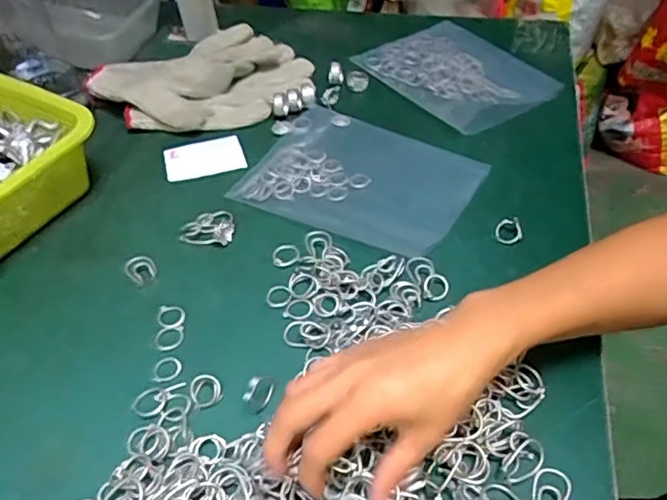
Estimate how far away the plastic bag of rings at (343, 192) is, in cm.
53.5
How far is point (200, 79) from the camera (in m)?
0.611
